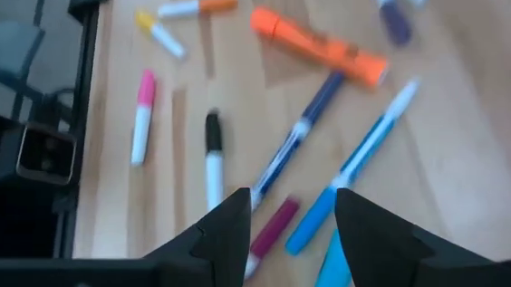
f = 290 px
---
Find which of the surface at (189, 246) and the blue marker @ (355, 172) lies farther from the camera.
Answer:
The blue marker @ (355, 172).
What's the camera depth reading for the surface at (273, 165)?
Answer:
Roughly 20.1 cm.
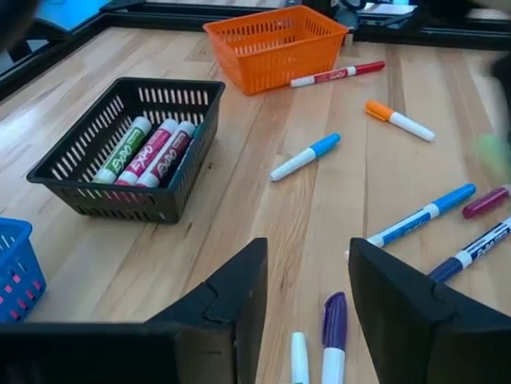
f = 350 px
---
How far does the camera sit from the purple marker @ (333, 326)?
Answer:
Roughly 20.5 cm.
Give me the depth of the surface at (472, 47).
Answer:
Roughly 48.6 cm.
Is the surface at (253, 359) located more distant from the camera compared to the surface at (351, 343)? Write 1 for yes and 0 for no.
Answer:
0
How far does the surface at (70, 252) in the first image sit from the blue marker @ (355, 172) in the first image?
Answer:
Roughly 23.5 cm.
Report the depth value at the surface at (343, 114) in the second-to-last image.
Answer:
Roughly 20.6 cm.
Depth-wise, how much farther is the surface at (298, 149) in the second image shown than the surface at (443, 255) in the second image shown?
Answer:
Roughly 9.8 cm.
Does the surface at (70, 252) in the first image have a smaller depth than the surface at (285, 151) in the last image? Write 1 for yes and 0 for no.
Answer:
1
